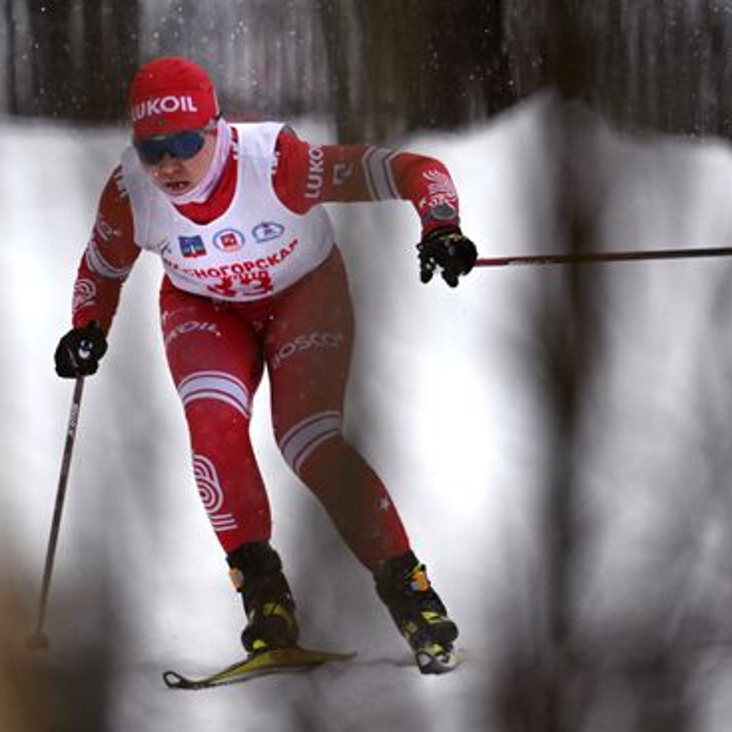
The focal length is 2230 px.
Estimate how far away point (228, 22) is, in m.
4.921
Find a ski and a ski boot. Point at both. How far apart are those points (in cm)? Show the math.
Ski: pixel (258, 667), depth ≈ 474.8 cm
Ski boot: pixel (417, 613), depth ≈ 483.5 cm
Offset across the image ≈ 35.5 cm
Depth offset = 483.5 - 474.8 = 8.7 cm
Distance = sqrt(offset across the image^2 + depth offset^2) = sqrt(35.5^2 + 8.7^2) = 36.6 cm
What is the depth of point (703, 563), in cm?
374.1
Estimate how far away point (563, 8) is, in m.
3.565
